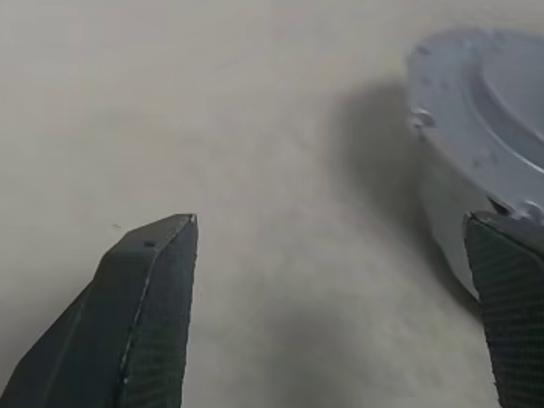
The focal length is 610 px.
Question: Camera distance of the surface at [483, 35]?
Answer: 6.7 inches.

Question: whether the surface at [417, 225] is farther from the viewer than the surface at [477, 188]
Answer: Yep.

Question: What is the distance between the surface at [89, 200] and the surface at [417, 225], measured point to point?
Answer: 3.5 inches.

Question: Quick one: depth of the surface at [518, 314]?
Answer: 3.2 inches.

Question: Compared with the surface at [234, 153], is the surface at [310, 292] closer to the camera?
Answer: Yep.

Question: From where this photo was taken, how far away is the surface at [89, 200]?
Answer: 5.9 inches.

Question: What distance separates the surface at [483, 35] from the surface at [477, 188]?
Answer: 2.4 inches.

